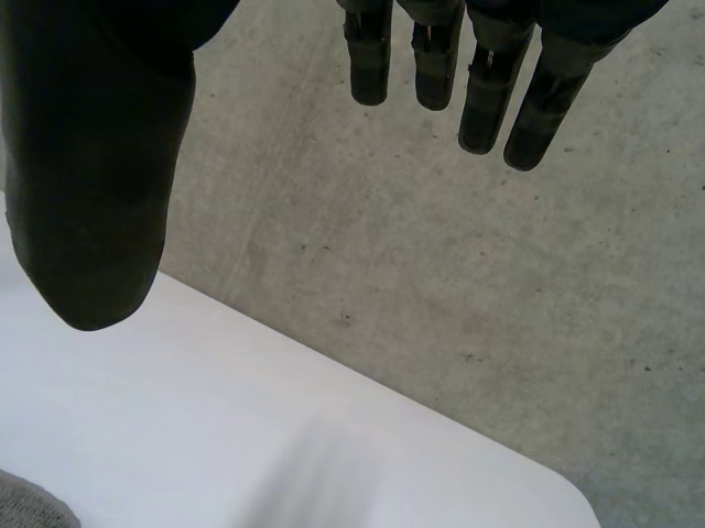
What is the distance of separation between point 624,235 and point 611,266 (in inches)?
1.79

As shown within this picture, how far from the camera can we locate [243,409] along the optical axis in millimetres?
515

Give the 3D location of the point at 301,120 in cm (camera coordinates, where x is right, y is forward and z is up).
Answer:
(-7.3, 67.2, 21.7)

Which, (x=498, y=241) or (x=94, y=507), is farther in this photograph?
(x=498, y=241)

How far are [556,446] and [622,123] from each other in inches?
18.89

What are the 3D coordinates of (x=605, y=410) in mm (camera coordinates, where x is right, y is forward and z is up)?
(380, 637, -223)

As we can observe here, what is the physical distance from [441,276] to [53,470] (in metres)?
0.514

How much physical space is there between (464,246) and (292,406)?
0.334 m

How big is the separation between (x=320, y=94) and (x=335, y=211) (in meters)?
0.180

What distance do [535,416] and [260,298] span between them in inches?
18.70

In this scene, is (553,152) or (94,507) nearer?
(94,507)

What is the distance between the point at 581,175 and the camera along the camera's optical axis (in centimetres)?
59.9

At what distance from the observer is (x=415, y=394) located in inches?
27.50

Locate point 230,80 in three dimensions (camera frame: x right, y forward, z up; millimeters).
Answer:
(-187, 686, 285)

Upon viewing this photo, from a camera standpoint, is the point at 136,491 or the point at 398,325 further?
the point at 398,325

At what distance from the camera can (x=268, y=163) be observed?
694mm

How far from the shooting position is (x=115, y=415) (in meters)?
0.427

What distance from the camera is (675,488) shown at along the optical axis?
24.86 inches

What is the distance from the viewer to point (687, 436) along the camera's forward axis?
24.29 inches

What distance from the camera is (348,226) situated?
26.82 inches

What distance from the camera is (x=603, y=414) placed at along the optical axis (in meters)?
0.639
